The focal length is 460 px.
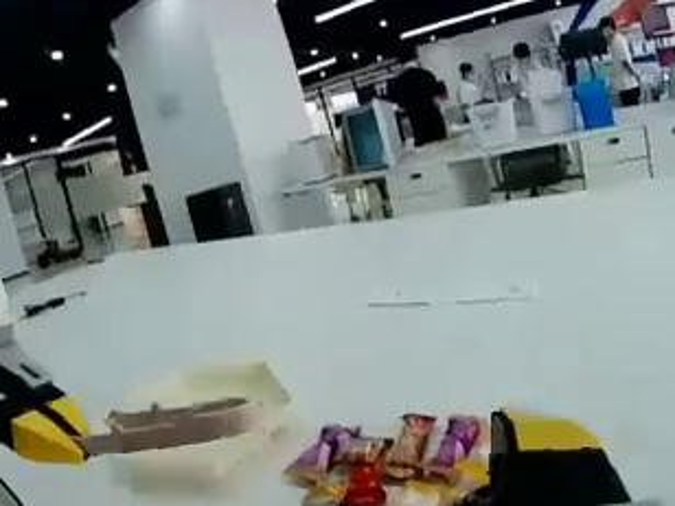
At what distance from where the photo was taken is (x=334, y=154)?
3098 millimetres

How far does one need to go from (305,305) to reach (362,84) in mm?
5419

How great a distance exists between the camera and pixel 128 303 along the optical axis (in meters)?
1.098

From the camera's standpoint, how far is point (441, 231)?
1084 mm

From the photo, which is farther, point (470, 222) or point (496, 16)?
point (496, 16)

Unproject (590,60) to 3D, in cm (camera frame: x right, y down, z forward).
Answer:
(332.8, -223.1, 483.8)

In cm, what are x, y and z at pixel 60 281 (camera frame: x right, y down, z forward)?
(-113.6, 13.8, 167.5)

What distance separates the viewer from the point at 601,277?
0.604 m

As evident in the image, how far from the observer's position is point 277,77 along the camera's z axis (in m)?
3.592

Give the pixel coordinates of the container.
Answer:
(207, 391)

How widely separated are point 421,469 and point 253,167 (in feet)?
10.159

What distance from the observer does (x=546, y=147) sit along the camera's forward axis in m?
3.146

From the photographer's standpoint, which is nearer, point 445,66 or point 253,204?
point 253,204

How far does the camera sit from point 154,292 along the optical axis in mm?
1154

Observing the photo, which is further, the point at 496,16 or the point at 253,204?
the point at 496,16

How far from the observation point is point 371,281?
0.874m

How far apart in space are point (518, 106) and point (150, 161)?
9.447 feet

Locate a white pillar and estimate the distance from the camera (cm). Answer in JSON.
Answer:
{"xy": [211, 101], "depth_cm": 314.1}

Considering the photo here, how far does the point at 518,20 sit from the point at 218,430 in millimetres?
7398
